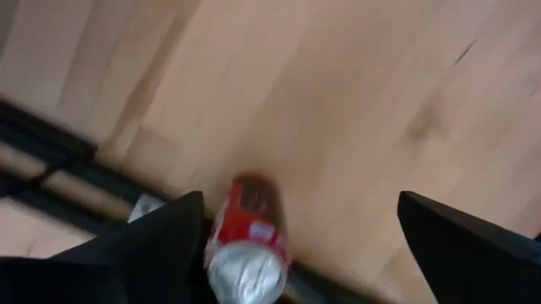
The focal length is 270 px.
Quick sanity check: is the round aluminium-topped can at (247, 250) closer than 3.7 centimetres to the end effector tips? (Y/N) N
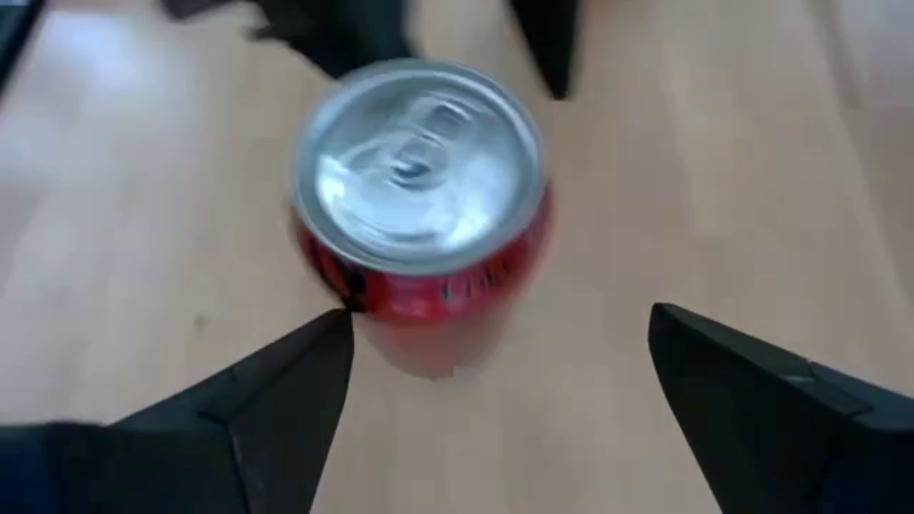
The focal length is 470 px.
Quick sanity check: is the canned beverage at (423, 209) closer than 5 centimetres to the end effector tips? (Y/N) Y
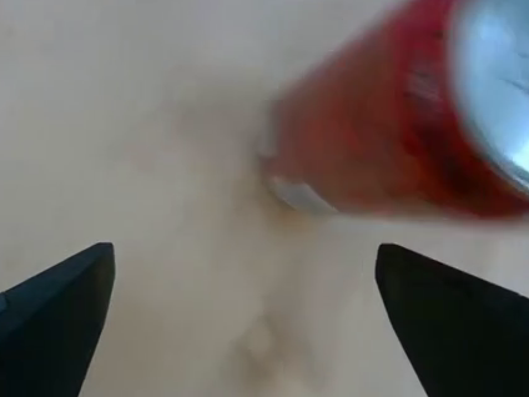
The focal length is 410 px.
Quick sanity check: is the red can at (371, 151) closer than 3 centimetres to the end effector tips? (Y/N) N
